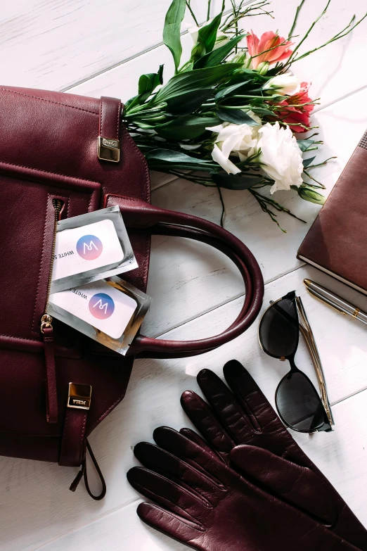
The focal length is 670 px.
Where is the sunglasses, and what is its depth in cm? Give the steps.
Location: (295, 382)
Edges: (278, 300), (312, 431)
Size in the image = sqrt((312 - 278)^2 + (431 - 300)^2) = 135 px
Real size: about 13.4 cm
Depth = focal length * real size / size in the image = 670 * 13.4 / 135 = 66.5 cm
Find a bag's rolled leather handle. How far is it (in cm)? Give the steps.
Location: (206, 236)
Edges: (164, 209), (224, 343)
Size in the image = sqrt((224 - 164)^2 + (343 - 209)^2) = 147 px
Real size: about 13.6 cm
Depth = focal length * real size / size in the image = 670 * 13.6 / 147 = 62.0 cm
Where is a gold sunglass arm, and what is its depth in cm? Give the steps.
Location: (313, 357)
Edges: (297, 296), (332, 424)
Size in the image = sqrt((332 - 297)^2 + (424 - 296)^2) = 133 px
Real size: about 13.2 cm
Depth = focal length * real size / size in the image = 670 * 13.2 / 133 = 66.5 cm
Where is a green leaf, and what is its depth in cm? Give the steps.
Location: (194, 81)
Edges: (152, 100), (240, 65)
Size in the image = sqrt((240 - 152)^2 + (100 - 65)^2) = 95 px
Real size: about 8.3 cm
Depth = focal length * real size / size in the image = 670 * 8.3 / 95 = 58.5 cm
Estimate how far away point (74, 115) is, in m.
0.595
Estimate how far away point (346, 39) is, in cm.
67.9
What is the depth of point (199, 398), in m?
0.658
